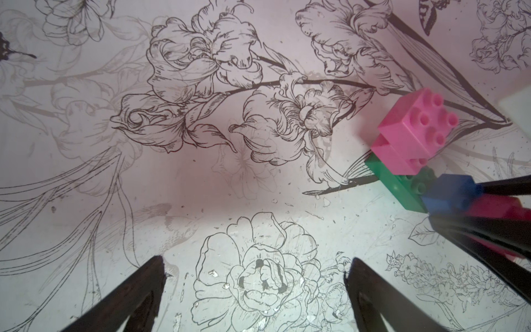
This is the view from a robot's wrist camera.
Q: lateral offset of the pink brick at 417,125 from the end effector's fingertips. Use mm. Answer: right by 101
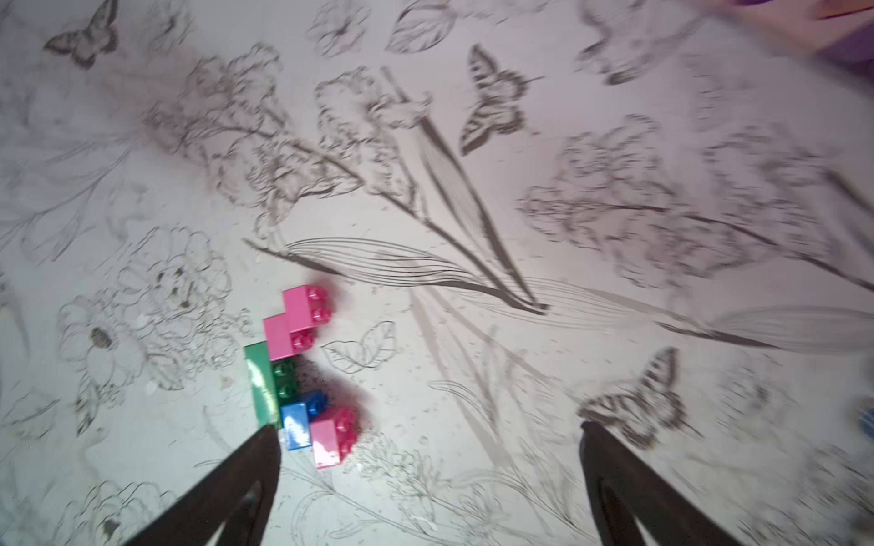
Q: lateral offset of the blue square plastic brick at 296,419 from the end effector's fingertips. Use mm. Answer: left by 102
